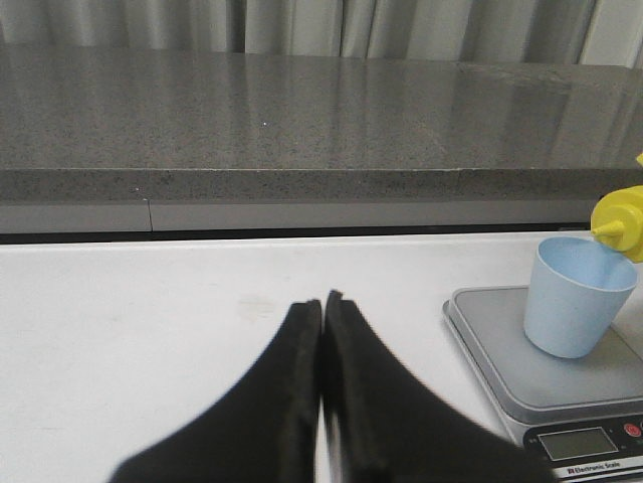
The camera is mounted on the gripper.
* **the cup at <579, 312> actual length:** 9.8 cm
